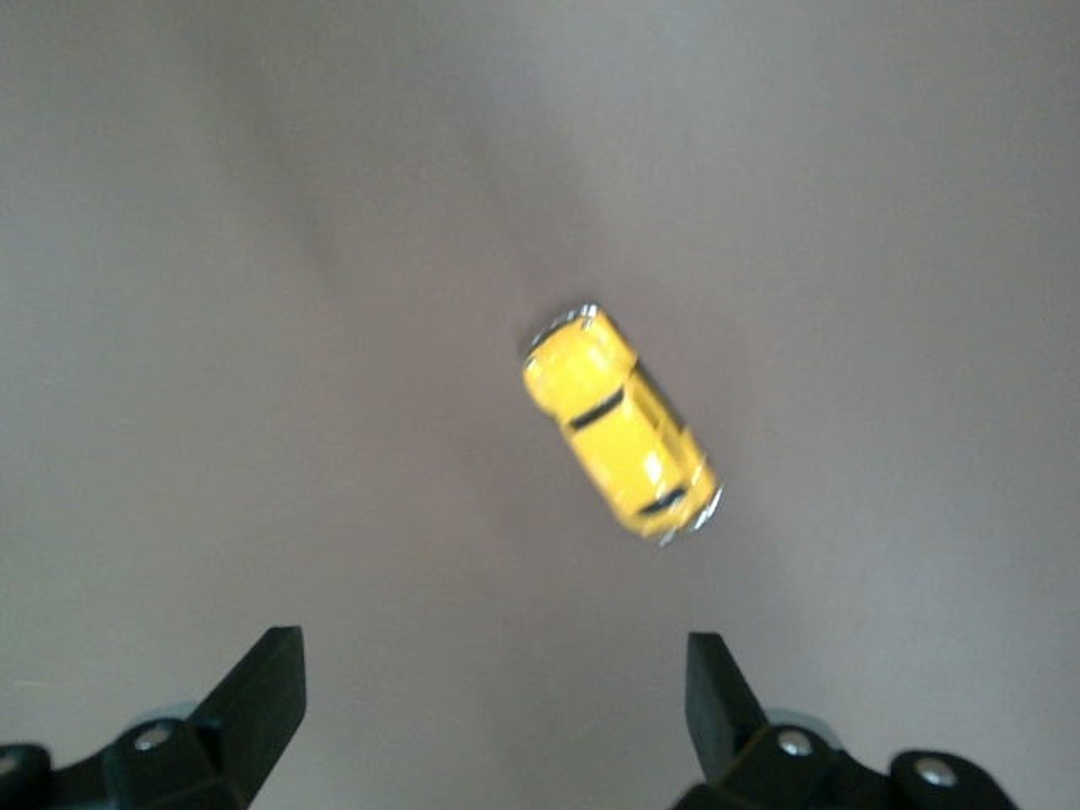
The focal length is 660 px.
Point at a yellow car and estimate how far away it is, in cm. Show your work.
Location: (586, 380)
Edges: (578, 458), (662, 398)
Size in the image = √((662 − 578)² + (458 − 398)²) = 103 px
True size ≈ 4.6 cm
Distance from the camera = focal length × true size / size in the image = 660 × 4.6 / 103 = 29.5 cm
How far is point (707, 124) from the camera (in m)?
0.273
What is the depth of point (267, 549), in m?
0.353
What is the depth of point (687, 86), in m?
0.271
